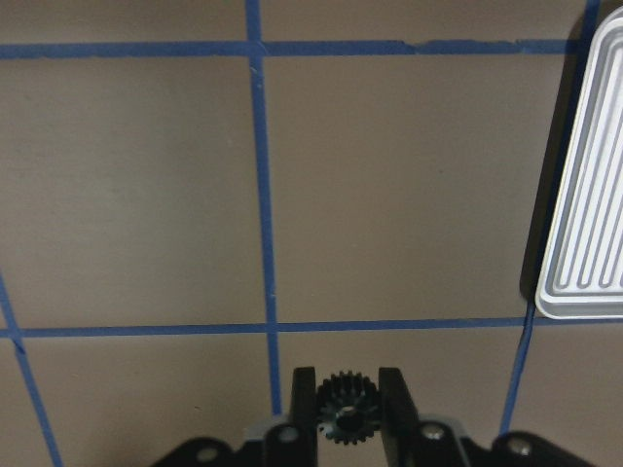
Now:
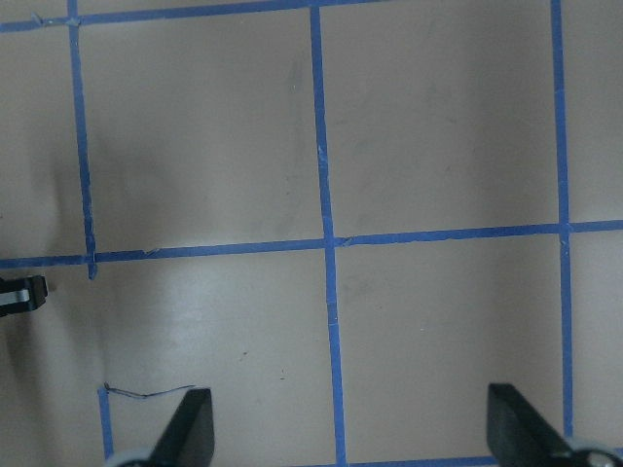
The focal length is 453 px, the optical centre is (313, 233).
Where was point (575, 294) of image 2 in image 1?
[276, 144]
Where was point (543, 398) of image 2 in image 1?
[241, 266]
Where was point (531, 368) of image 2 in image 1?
[223, 232]
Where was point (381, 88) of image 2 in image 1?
out of view
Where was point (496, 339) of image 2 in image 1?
[178, 196]
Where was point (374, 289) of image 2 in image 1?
[7, 126]
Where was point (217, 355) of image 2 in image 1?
out of view
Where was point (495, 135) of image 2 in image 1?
out of view
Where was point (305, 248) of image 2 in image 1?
out of view
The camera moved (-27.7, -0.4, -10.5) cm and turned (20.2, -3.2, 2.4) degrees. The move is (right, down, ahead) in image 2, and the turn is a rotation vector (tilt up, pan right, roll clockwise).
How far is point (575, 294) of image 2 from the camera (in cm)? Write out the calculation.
Same point in image 1: (276, 144)
Lens distortion: small
With the camera's turn undone = (276, 144) rotated by (-20.2, 3.2, -2.4) degrees = (301, 307)
Shift in x = 301 - 575 = -274 px
Pixels from centre = 301 - 313 = -12 px
Depth = (focal length × move right - pixels from centre × move ahead) / shift = (453 × (-27.7) - (-12) × (-10.5)) / (-274) = (-12548.1 - 126) / (-274) = -12674.1 / (-274) = 46.3 cm
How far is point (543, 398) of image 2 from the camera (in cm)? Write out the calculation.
Same point in image 1: (241, 266)
Lens distortion: small
With the camera's turn undone = (241, 266) rotated by (-20.2, 3.2, -2.4) degrees = (267, 440)
Shift in x = 267 - 543 = -276 px
Pixels from centre = 267 - 313 = -46 px
Depth = (focal length × move right - pixels from centre × move ahead) / shift = (453 × (-27.7) - (-46) × (-10.5)) / (-276) = (-12548.1 - 483) / (-276) = -13031.1 / (-276) = 47.2 cm
